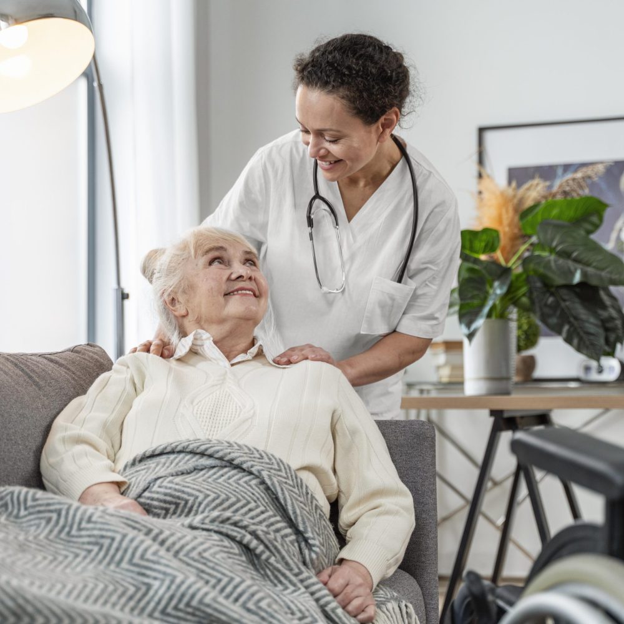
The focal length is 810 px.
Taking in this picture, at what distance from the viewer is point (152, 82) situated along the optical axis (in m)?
2.86

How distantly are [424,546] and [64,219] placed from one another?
1850 millimetres

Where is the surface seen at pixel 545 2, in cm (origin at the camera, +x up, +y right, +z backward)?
(124, 93, -323)

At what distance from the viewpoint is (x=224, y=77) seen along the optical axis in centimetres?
348

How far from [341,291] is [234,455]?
722 millimetres

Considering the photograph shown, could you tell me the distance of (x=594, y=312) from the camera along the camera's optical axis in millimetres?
2676

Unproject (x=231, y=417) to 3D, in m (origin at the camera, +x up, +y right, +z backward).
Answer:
(-0.19, -0.14, -1.42)

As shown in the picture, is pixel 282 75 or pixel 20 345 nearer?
pixel 20 345

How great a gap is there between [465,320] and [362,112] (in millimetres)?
1147

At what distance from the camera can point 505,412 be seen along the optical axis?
8.44 ft

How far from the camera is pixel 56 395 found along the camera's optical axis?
1477mm

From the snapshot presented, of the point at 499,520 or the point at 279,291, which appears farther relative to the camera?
the point at 499,520

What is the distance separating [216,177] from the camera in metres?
3.45

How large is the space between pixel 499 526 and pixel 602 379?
2.30ft

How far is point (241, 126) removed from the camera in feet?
11.3

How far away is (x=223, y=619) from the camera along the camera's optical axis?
850mm

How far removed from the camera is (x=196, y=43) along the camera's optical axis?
3.29 m

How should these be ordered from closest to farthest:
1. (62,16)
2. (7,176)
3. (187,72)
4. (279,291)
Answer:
(62,16)
(279,291)
(7,176)
(187,72)

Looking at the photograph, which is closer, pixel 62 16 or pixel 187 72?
pixel 62 16

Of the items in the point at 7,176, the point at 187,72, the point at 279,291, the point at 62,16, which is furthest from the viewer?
the point at 187,72

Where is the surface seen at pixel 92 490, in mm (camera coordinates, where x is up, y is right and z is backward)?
(-278, -344, -1260)

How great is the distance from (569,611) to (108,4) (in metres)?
2.89

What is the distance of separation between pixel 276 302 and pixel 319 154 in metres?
0.39
